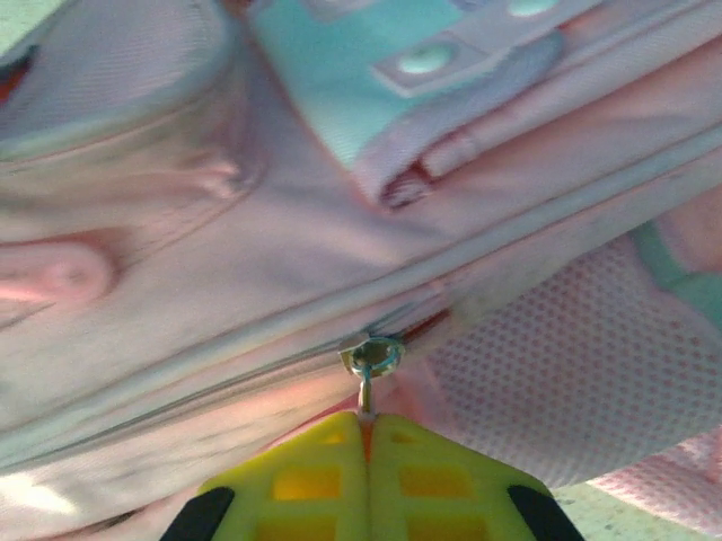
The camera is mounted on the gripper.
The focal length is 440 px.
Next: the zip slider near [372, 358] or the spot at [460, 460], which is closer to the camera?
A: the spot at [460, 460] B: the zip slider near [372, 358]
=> A
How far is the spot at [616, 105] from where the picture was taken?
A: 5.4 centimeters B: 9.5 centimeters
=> B
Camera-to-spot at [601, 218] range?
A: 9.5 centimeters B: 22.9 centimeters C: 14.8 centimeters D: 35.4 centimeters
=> A
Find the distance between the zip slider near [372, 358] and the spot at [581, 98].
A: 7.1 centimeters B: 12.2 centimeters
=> A
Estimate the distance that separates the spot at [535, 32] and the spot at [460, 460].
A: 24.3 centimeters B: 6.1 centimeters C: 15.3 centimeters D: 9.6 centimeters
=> D
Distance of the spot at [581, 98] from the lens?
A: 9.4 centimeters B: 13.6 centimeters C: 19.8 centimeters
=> A
